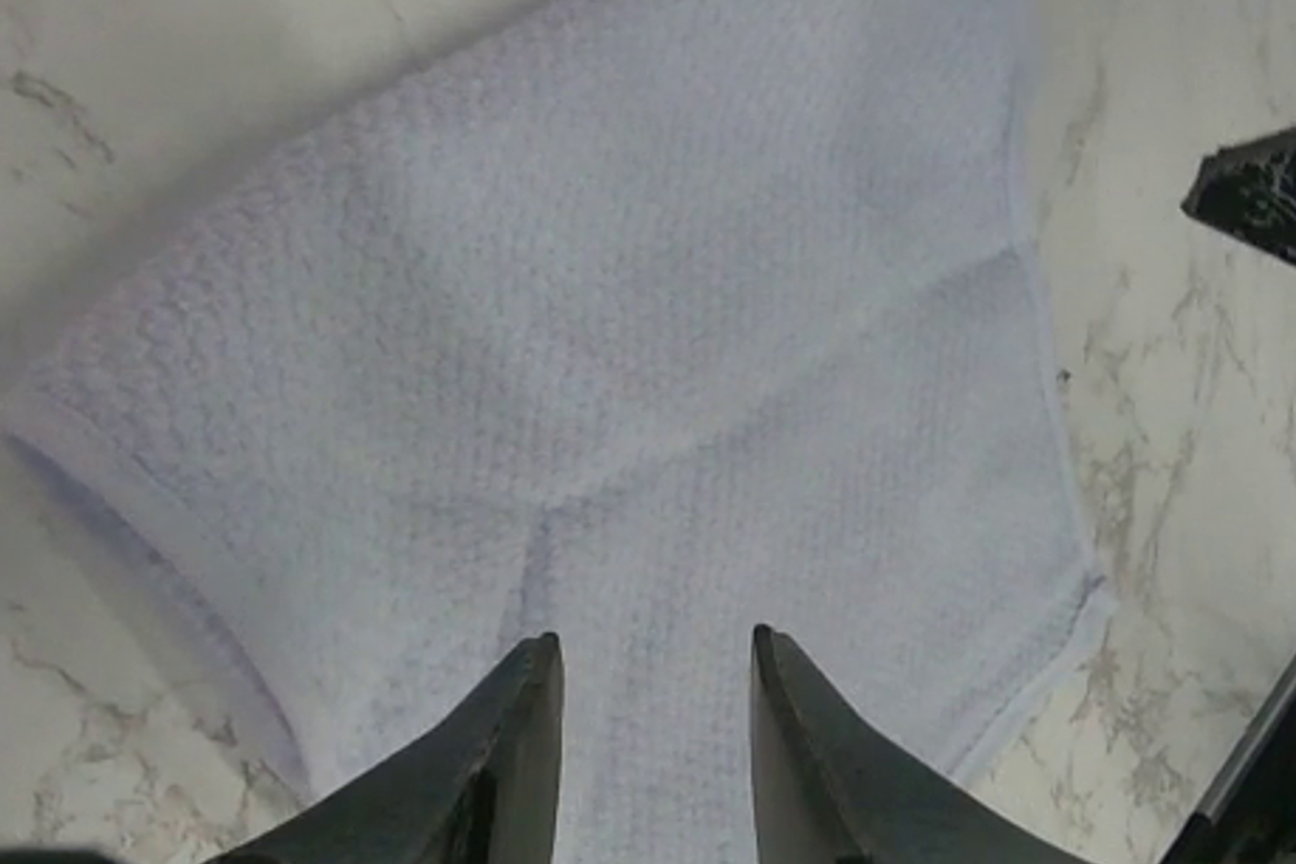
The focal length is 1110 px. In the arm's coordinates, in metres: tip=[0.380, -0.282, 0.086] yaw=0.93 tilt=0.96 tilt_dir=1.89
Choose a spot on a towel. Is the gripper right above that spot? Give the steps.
Towel: at (625, 337)
Going straight down, the gripper lands at: (429, 584)
Gap right in the picture ≈ 0.047 m
Gap up in the picture ≈ 0.044 m
Picture right, in the arm's axes = (cos(yaw), sin(yaw)) = (cos(0.93), sin(0.93)) = (0.598, 0.802)
Picture up, in the arm's axes = (-sin(yaw), cos(yaw)) = (-0.802, 0.598)
Move = gap right * picture right + gap up * picture up = 0.047 * (0.598, 0.802) + 0.044 * (-0.802, 0.598) = (-0.007, 0.064) m
Goal = tip + move = (0.380, -0.282) + (-0.007, 0.064) = (0.373, -0.218) m
Distance to move = sqrt((-0.007)^2 + 0.064^2) = 0.064 m
Lined up (within 0.02 m)? 0.064 >= 0.02, so no
